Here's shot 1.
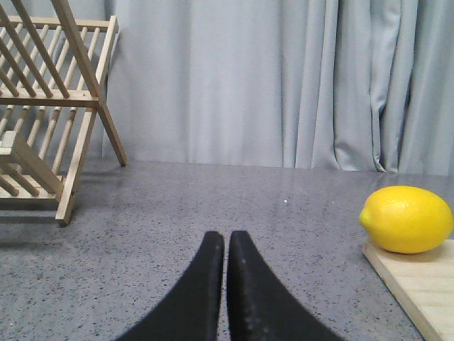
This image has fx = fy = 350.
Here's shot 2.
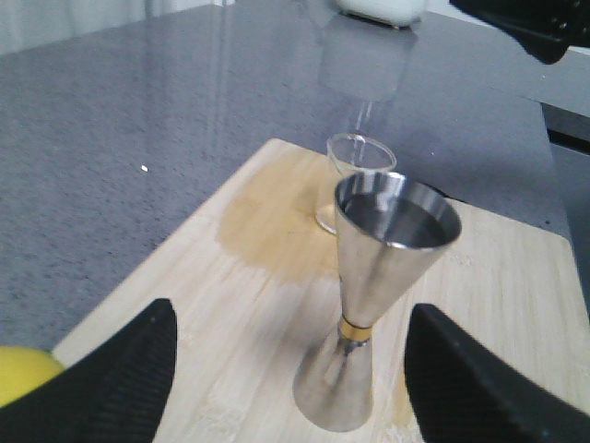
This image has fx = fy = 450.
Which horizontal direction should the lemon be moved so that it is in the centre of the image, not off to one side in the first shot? left
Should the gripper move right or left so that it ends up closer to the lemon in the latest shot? left
